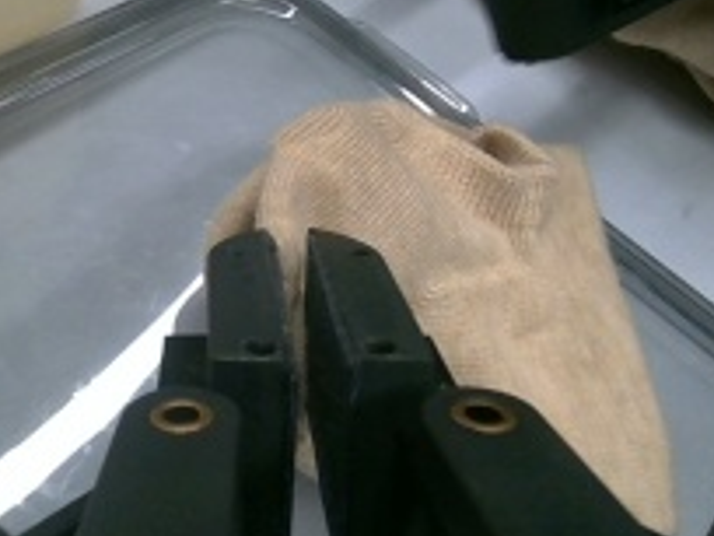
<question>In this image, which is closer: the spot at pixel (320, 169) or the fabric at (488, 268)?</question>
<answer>spot at pixel (320, 169)</answer>
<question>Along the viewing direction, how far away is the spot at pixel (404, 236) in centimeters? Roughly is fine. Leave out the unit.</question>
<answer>12</answer>
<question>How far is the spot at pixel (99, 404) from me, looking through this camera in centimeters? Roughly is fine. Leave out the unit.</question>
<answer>13</answer>
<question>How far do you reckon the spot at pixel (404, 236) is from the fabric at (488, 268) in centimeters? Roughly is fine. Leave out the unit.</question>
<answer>2</answer>
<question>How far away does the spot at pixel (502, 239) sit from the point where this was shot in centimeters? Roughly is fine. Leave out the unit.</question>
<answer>14</answer>
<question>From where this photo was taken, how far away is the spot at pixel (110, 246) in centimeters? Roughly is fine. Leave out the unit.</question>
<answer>15</answer>
